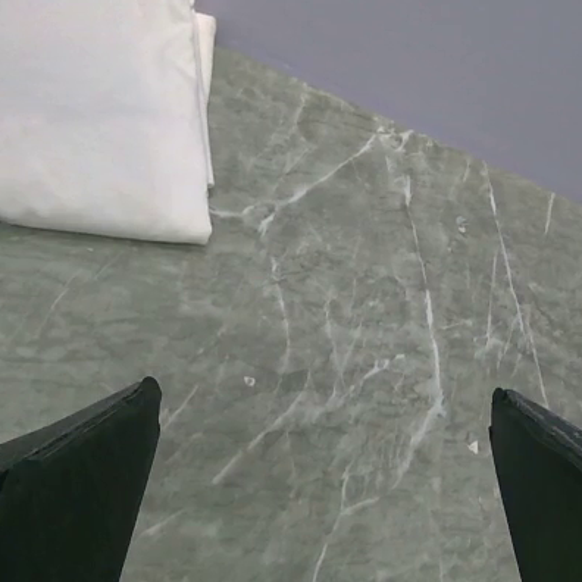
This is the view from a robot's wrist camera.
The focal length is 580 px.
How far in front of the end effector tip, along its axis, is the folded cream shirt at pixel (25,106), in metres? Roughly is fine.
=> About 0.23 m, forward only.
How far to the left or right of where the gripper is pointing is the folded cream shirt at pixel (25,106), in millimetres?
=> For the folded cream shirt at pixel (25,106): 184 mm left.
